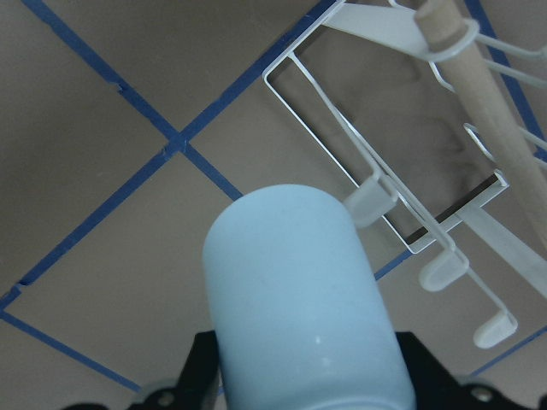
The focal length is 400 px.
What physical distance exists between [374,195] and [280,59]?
0.503ft

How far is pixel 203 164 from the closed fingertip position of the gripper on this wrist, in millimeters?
204

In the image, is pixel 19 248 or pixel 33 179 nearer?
pixel 33 179

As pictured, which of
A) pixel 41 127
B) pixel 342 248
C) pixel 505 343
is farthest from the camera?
pixel 505 343

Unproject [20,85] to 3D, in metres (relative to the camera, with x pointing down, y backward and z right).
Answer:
(-0.085, -0.281, -0.181)

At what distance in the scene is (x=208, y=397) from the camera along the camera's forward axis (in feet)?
0.40

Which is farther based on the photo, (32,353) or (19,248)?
(32,353)

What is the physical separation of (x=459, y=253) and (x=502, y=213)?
0.701 ft

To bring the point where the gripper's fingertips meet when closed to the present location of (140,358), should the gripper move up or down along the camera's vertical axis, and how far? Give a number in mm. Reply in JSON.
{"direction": "down", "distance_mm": 103}

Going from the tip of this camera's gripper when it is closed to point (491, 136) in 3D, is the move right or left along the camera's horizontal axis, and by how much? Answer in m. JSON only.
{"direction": "right", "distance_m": 0.075}

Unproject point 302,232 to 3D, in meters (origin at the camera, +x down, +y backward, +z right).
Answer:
(0.010, -0.143, 0.010)

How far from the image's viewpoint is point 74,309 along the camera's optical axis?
1.235ft

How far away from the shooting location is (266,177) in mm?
342

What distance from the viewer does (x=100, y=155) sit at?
1.025 ft

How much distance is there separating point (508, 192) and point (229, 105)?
27.6 centimetres

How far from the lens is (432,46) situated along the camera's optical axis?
14.0cm

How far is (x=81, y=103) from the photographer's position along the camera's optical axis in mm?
293

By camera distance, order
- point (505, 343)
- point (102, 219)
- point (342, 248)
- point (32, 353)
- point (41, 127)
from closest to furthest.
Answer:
1. point (342, 248)
2. point (41, 127)
3. point (102, 219)
4. point (32, 353)
5. point (505, 343)

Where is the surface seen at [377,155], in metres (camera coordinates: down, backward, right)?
(-0.042, -0.342, 0.088)

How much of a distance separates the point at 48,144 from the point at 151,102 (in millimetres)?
86

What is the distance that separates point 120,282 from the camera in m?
0.37

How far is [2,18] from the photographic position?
10.26 inches

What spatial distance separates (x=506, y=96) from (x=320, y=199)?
0.27 m

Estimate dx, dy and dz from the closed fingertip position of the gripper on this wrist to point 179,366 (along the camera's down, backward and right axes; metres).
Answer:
(0.118, -0.271, -0.116)

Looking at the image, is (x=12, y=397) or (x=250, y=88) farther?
(x=12, y=397)

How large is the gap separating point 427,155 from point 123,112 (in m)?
0.26

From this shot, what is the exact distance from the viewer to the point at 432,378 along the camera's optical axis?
0.12 metres
